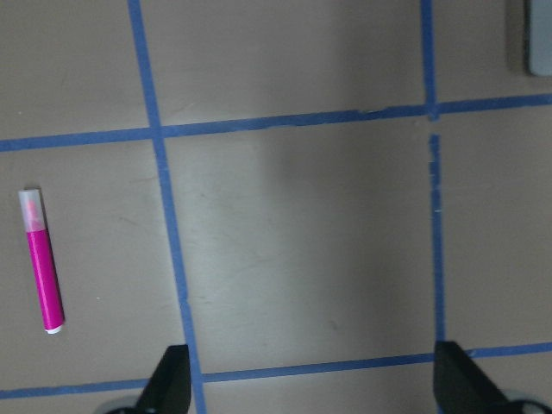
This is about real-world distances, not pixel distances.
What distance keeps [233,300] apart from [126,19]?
250mm

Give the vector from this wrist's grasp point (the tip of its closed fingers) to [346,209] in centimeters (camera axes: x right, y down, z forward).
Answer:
(4.5, -5.6, 18.2)

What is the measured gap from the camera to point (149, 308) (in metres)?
0.36

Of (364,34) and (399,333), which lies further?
(399,333)

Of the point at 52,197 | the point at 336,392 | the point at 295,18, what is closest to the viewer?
the point at 295,18

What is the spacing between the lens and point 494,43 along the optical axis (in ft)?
1.05

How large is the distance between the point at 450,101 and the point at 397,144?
0.06 metres

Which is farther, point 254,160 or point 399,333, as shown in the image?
point 399,333

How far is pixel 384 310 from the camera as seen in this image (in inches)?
14.17

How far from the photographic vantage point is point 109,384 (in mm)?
381

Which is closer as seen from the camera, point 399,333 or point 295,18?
point 295,18

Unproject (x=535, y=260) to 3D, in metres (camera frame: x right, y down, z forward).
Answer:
(0.227, 0.049, 0.354)

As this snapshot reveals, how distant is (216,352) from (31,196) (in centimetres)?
21.2

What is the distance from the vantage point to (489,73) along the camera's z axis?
1.062ft

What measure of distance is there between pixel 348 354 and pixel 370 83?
0.792 ft

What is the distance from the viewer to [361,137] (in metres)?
0.33

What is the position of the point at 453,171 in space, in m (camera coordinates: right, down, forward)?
(0.147, -0.030, 0.339)

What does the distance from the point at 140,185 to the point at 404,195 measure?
0.741 feet

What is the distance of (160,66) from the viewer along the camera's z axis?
319mm

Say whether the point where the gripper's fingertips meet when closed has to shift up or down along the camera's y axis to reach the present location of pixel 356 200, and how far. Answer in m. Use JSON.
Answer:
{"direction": "up", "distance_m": 0.063}

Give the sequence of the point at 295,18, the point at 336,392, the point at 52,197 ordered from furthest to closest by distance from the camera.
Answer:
the point at 336,392, the point at 52,197, the point at 295,18

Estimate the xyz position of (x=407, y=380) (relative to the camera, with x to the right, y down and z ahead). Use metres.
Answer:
(0.122, 0.167, 0.380)

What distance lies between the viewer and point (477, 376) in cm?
11.8

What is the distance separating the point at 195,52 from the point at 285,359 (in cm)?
27.9

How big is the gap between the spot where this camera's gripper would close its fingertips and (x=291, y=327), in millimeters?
207

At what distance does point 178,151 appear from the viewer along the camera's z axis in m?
0.33

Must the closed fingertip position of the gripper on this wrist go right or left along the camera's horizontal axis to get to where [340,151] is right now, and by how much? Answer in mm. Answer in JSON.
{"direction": "right", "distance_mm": 39}
